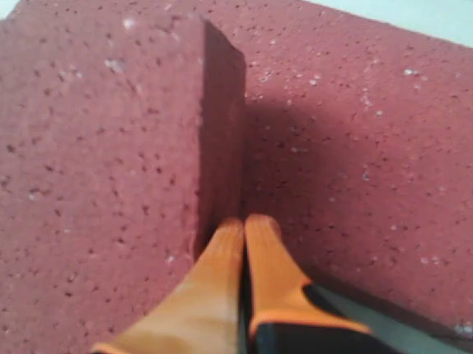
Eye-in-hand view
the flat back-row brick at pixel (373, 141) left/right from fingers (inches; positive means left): -2.1
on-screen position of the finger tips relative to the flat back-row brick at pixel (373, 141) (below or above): below
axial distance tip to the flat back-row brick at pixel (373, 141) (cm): 5.4
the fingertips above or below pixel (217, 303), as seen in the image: above
